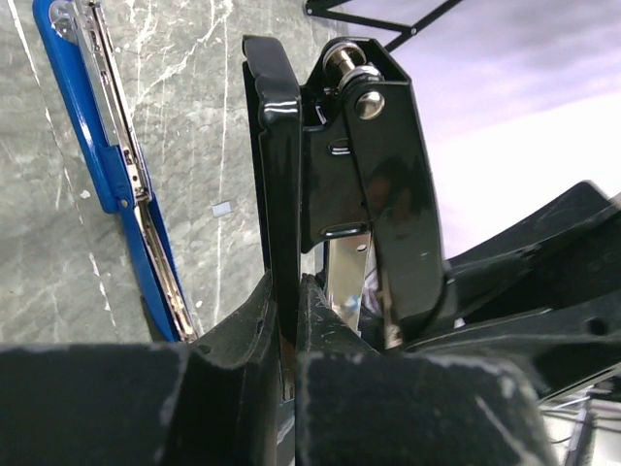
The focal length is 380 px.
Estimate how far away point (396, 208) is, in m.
0.103
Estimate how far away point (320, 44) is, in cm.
61.7
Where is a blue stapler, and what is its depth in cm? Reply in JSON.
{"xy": [72, 26], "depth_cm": 25.3}
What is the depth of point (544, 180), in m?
0.684
